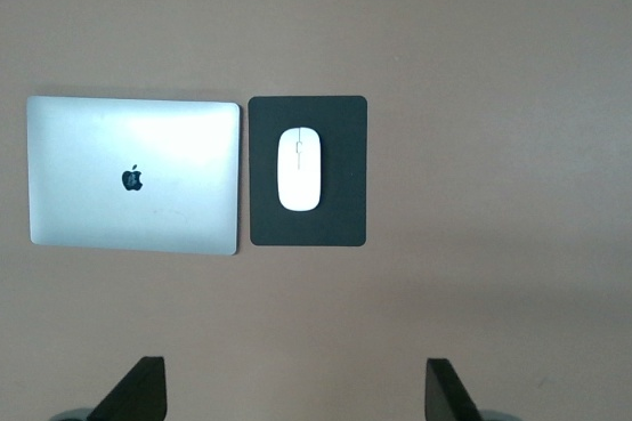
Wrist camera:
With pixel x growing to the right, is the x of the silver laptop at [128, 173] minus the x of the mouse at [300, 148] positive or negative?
negative
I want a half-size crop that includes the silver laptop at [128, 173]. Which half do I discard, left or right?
right
